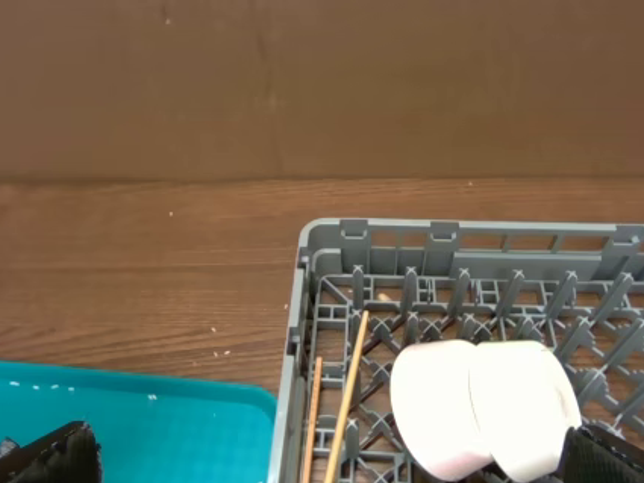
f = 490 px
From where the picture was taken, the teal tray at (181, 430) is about 0.494 m away.
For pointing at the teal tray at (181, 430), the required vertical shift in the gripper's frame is down.
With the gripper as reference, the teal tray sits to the left.
